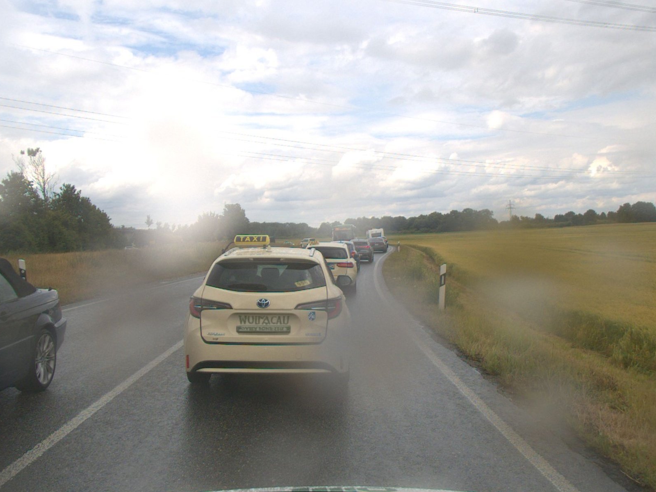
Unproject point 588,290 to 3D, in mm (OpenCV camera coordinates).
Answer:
(9304, 1495, 23960)

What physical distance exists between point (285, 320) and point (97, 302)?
11.3 meters

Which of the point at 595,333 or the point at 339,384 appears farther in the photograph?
the point at 595,333

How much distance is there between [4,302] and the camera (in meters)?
5.71

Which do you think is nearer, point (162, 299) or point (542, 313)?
point (162, 299)

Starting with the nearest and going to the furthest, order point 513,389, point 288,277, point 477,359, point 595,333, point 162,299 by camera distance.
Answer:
point 513,389 < point 288,277 < point 477,359 < point 595,333 < point 162,299

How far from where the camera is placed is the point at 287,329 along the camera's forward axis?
6.23 metres

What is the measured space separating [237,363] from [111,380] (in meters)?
1.96

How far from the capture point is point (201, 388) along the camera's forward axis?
6.33 meters

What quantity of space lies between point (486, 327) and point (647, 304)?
32.1ft

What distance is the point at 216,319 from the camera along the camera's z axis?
243 inches

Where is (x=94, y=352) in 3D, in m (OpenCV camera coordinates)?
(-3.20, 1.39, 8.99)

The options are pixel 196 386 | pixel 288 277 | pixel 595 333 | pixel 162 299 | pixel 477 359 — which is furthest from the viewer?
pixel 162 299

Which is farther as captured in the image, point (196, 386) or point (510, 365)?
point (510, 365)

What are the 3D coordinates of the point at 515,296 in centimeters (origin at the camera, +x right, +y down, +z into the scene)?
(624, 161, 2231)

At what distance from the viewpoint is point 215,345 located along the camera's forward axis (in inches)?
242

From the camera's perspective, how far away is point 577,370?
799cm

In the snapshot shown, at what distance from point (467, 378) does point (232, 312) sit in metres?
3.04

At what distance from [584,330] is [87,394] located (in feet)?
41.9

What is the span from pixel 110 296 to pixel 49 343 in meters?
12.2

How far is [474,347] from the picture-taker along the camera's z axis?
942cm

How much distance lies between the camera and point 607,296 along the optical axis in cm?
2100

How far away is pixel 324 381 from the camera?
6344mm
